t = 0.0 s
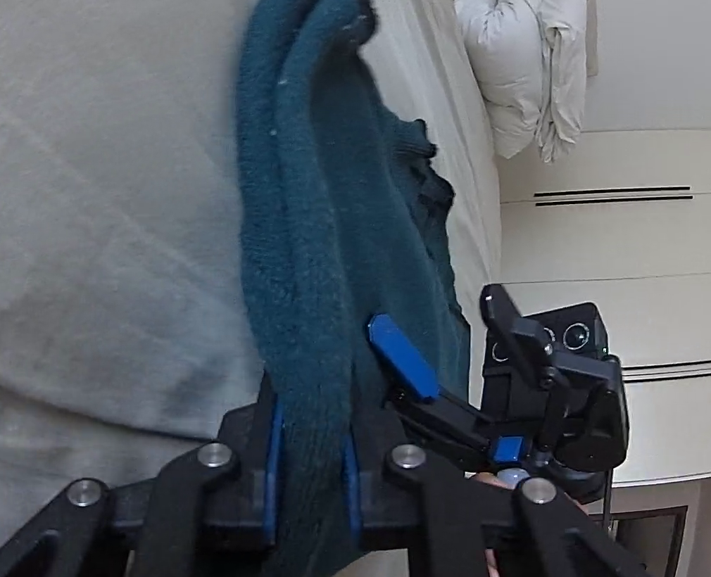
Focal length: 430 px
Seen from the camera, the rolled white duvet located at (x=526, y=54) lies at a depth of 105 centimeters.
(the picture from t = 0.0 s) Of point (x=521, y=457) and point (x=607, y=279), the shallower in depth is point (x=521, y=457).
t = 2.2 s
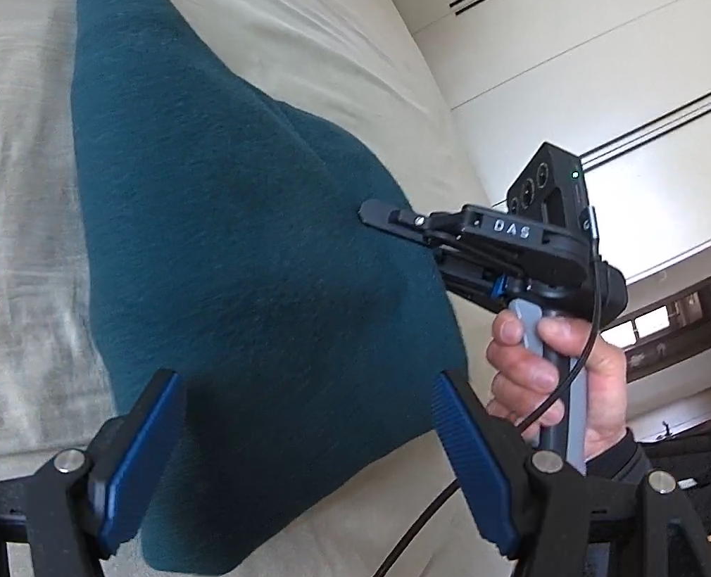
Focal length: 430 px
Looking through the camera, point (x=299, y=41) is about 41 centimeters away.
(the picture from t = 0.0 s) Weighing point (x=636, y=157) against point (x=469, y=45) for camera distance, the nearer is point (x=469, y=45).
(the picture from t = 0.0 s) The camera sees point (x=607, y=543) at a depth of 6 centimeters.
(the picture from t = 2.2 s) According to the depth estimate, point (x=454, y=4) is 169 centimeters from the camera.
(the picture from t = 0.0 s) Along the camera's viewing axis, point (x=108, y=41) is 8 centimeters out.
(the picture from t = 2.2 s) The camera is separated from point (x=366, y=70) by 56 centimeters.
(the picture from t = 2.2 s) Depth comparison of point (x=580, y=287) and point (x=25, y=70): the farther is point (x=580, y=287).
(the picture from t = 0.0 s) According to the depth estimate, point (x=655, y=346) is 158 centimeters from the camera.
